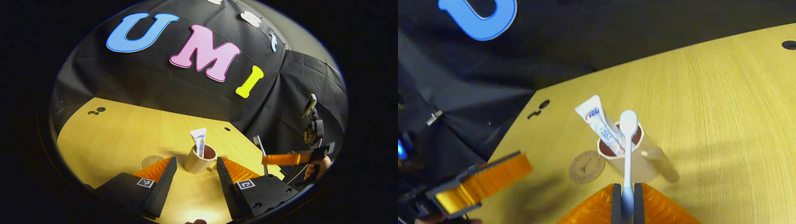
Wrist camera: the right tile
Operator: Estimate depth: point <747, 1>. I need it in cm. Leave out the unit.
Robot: 37.4
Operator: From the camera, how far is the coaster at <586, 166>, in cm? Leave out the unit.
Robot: 42.9
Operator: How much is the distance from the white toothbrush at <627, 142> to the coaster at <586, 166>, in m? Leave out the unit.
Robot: 0.295
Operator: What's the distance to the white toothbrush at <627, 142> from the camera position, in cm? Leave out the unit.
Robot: 15.7
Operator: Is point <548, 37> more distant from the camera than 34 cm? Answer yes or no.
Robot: yes
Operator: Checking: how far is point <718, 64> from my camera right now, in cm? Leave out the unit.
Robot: 43.5
